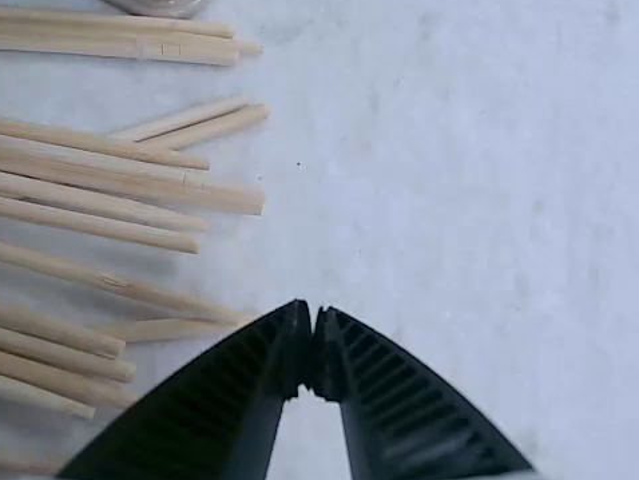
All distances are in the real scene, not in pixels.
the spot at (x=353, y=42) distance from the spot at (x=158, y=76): 76 mm
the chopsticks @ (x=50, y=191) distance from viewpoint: 177 mm
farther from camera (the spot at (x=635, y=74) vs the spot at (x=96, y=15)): The spot at (x=635, y=74)
